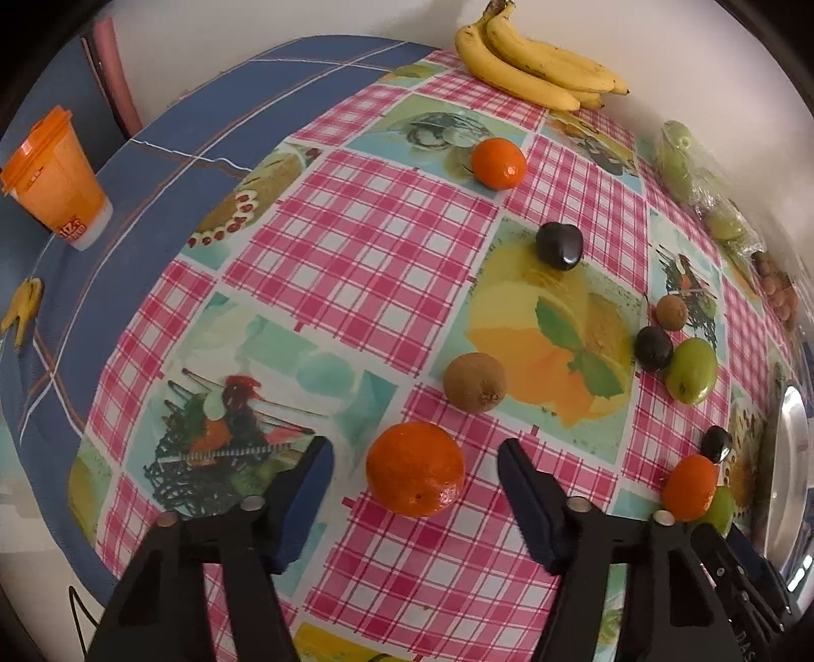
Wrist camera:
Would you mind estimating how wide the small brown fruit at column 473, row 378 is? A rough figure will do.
1 inch
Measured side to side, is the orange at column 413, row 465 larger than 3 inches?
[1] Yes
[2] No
2
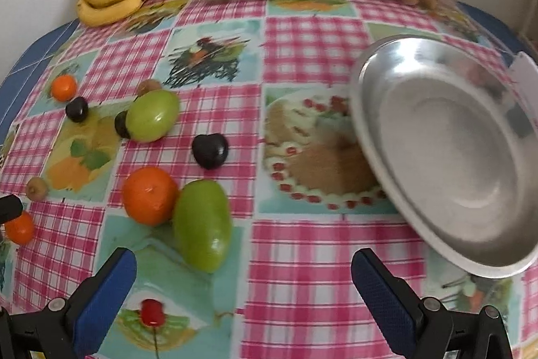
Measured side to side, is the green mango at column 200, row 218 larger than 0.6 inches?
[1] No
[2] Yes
2
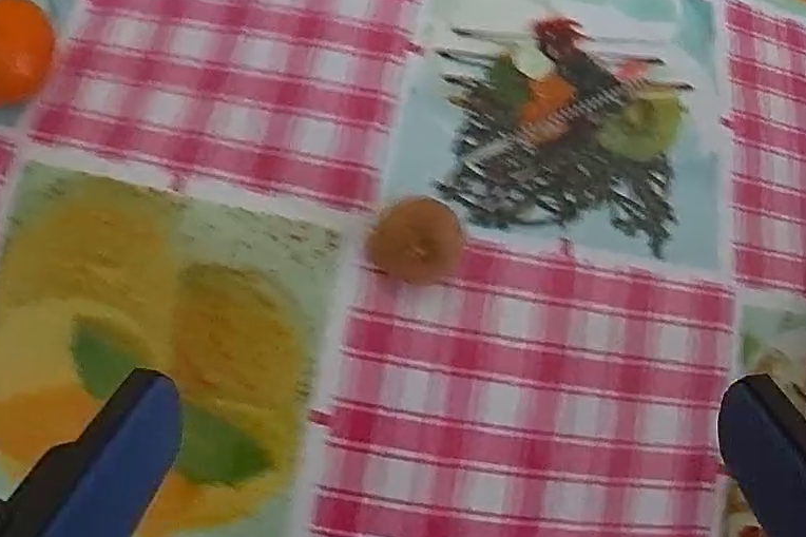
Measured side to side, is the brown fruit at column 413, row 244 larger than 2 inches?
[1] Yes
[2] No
2
